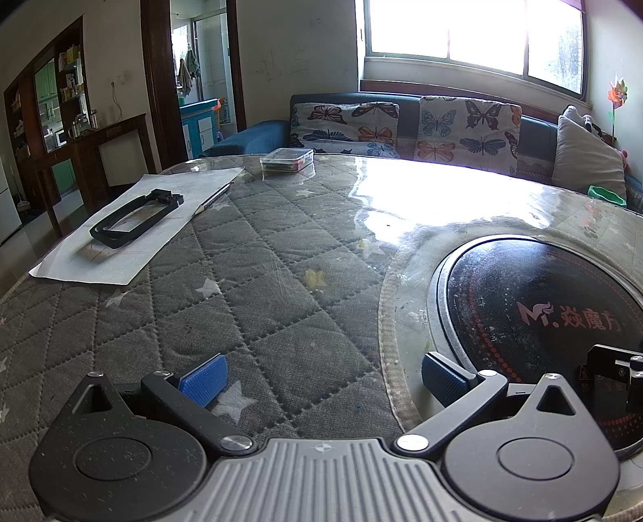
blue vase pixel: blue vase not found
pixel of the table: x=282, y=249
